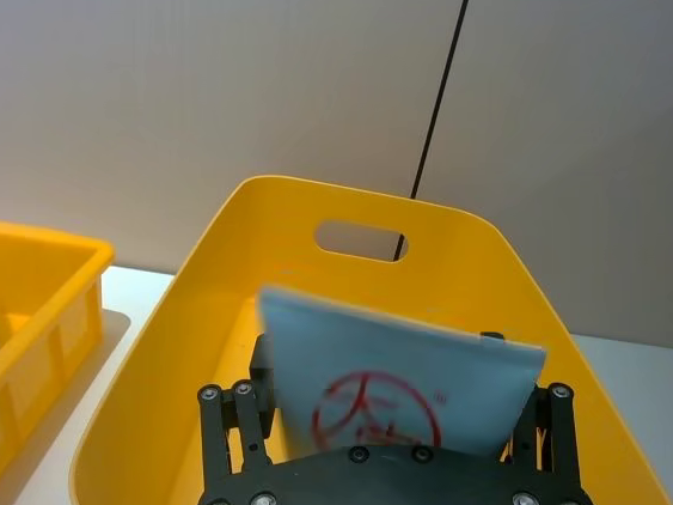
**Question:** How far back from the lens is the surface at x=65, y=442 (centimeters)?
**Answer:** about 27.5 cm

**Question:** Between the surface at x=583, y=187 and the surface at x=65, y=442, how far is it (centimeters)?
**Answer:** about 42.6 cm

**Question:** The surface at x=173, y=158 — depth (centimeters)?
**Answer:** about 39.1 cm

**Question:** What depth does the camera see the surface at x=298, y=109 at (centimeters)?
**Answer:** about 37.1 cm

